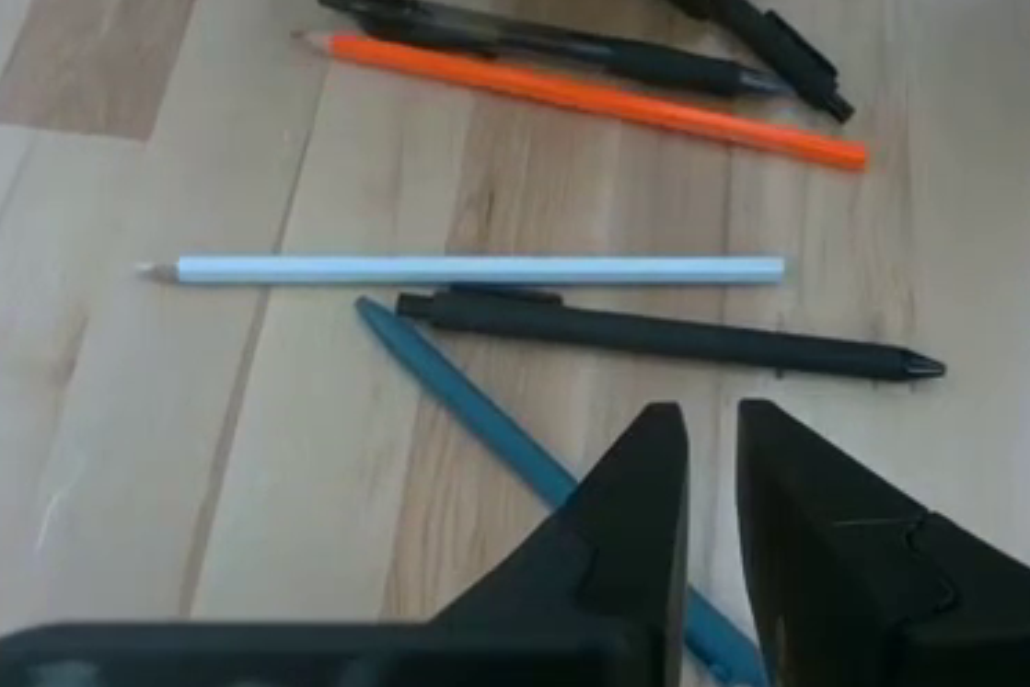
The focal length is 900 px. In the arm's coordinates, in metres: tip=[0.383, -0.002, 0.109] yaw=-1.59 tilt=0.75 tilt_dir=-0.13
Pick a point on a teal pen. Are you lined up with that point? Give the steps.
Teal pen: at (539, 481)
Where the gripper would land if lowered straight down: (616, 537)
Error right in the picture: about -0.019 m
Error up in the picture: about 0.013 m
Picture right, in the arm's axes = (cos(yaw), sin(yaw)) = (cos(-1.59), sin(-1.59)) = (-0.019, -1.000)
Picture up, in the arm's axes = (-sin(yaw), cos(yaw)) = (1.000, -0.019)
Move = error right * picture right + error up * picture up = -0.019 * (-0.019, -1.000) + 0.013 * (1.000, -0.019) = (0.013, 0.019) m
Target = tip + move = (0.383, -0.002) + (0.013, 0.019) = (0.396, 0.017) m
Distance to move = sqrt(0.013^2 + 0.019^2) = 0.023 m
Lined up (within 0.02 m)? 0.023 >= 0.02, so no
